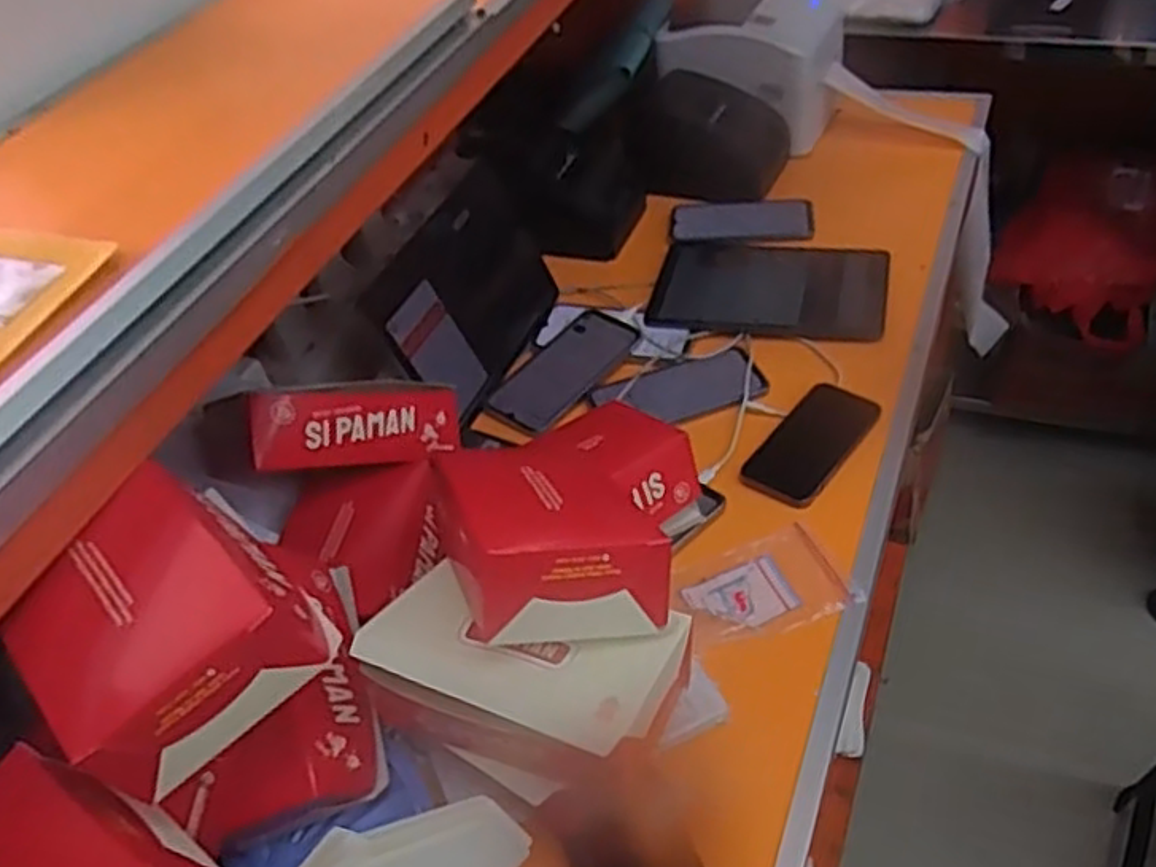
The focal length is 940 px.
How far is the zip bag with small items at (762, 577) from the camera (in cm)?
78.8
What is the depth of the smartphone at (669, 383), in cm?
94.2
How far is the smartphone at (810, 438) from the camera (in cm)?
87.7
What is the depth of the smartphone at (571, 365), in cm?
97.6
